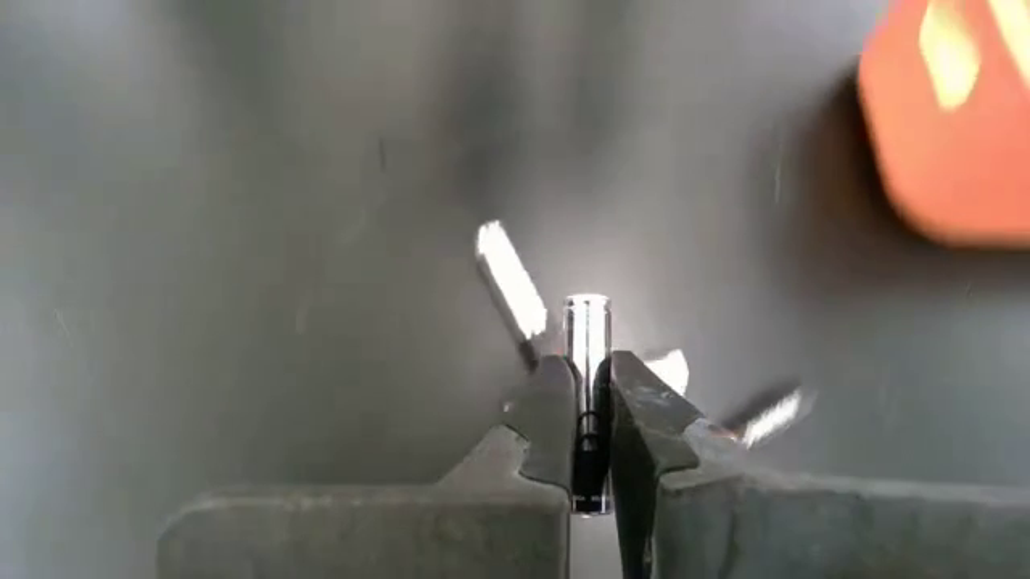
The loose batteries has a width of 0.013 m.
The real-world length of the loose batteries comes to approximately 0.039 m.
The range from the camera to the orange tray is 0.156 m.
